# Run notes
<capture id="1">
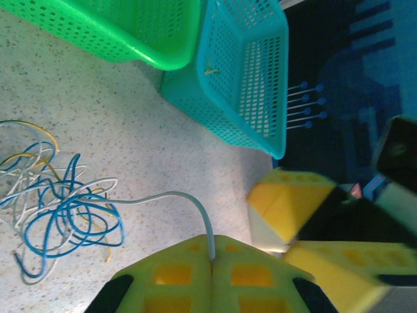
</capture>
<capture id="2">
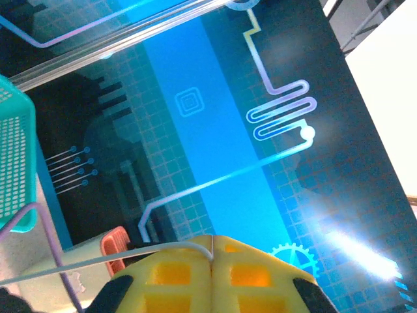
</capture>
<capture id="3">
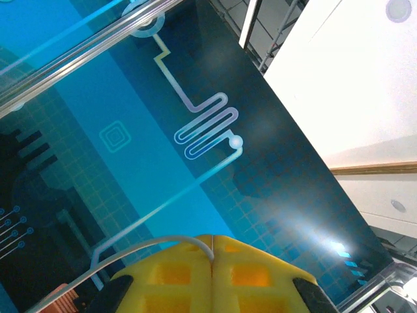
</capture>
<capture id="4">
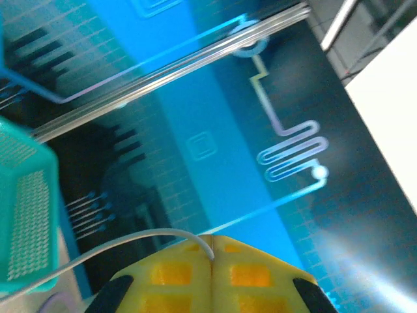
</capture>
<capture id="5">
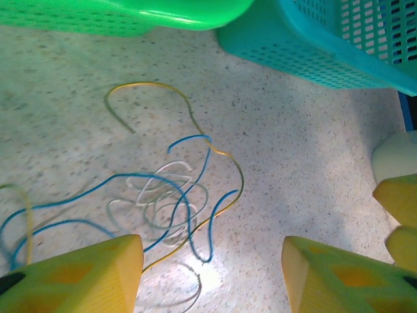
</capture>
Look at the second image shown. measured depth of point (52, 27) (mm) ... 645
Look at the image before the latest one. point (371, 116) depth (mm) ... 2383
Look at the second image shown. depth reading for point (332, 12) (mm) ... 2394
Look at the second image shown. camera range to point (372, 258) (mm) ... 674
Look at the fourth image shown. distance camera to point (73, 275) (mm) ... 701
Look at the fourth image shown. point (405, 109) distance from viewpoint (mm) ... 1943
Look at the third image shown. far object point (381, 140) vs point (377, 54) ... point (381, 140)
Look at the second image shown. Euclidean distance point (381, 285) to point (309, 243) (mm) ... 215
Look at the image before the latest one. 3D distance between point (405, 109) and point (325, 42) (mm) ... 1036
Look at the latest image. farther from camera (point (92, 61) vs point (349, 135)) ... point (349, 135)
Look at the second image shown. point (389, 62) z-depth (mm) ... 1941
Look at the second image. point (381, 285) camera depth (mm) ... 669
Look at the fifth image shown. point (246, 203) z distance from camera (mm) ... 253
